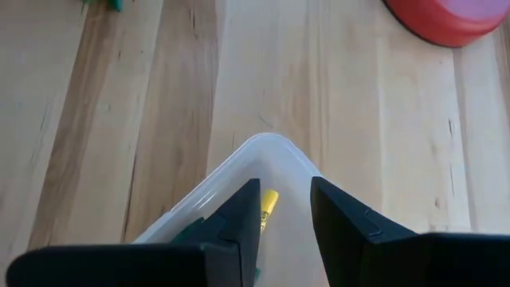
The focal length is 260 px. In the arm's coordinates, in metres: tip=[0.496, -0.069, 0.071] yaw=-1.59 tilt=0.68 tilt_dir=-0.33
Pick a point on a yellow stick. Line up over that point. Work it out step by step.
Yellow stick: at (268, 206)
Spot straight below the gripper: (251, 199)
Gap right in the picture ≈ 0.011 m
Gap up in the picture ≈ -0.005 m
Picture right, in the arm's axes = (cos(yaw), sin(yaw)) = (cos(-1.59), sin(-1.59)) = (-0.019, -1.000)
Picture up, in the arm's axes = (-sin(yaw), cos(yaw)) = (1.000, -0.019)
Move = gap right × picture right + gap up × picture up = 0.011 × (-0.019, -1.000) + (-0.005) × (1.000, -0.019) = (-0.005, -0.011) m
New position = tip + move = (0.496, -0.069) + (-0.005, -0.011) = (0.491, -0.080) m
Distance to move = √((-0.005)² + (-0.011)²) = 0.012 m
Lined up to begin with (within 0.02 m)? 0.012 < 0.02, so yes
